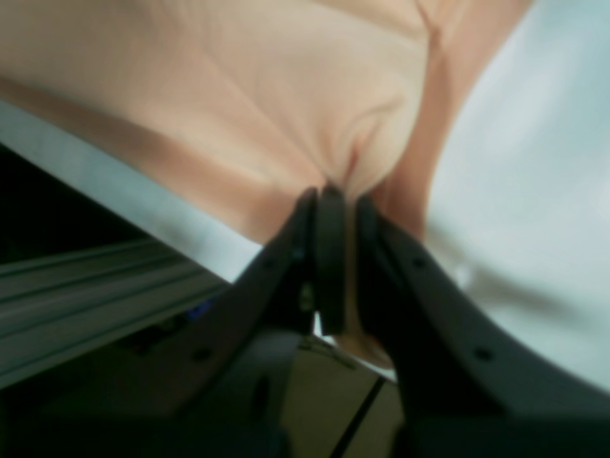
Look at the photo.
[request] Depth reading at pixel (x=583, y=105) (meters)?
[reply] 0.122
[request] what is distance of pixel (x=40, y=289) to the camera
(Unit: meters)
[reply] 0.265
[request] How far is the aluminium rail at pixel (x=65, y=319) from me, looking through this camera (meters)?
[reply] 0.264
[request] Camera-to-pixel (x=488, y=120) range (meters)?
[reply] 0.138
